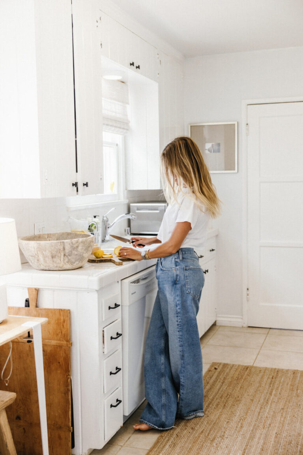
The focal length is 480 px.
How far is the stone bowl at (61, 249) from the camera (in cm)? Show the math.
Endpoints: (18, 244), (94, 244)
Real size ≈ 36.9 cm
Size in pixels = 94 − 18 = 76 px
Distance = focal length × real size / size in pixels = 480 × 36.9 / 76 = 233.1 cm
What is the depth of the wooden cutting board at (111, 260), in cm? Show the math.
Endpoints: (87, 260), (134, 260)
Real size ≈ 25.4 cm
Size in pixels = 134 − 87 = 47 px
Distance = focal length × real size / size in pixels = 480 × 25.4 / 47 = 259.4 cm
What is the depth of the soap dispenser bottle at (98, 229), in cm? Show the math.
Endpoints: (96, 215), (98, 246)
Real size ≈ 21.2 cm
Size in pixels = √((98 − 96)² + (246 − 215)²) = 31 px
Distance = focal length × real size / size in pixels = 480 × 21.2 / 31 = 328.3 cm
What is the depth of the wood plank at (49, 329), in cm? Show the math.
Endpoints: (8, 314), (70, 318)
Real size ≈ 29.9 cm
Size in pixels = √((70 − 8)² + (318 − 314)²) = 62 px
Distance = focal length × real size / size in pixels = 480 × 29.9 / 62 = 231.5 cm
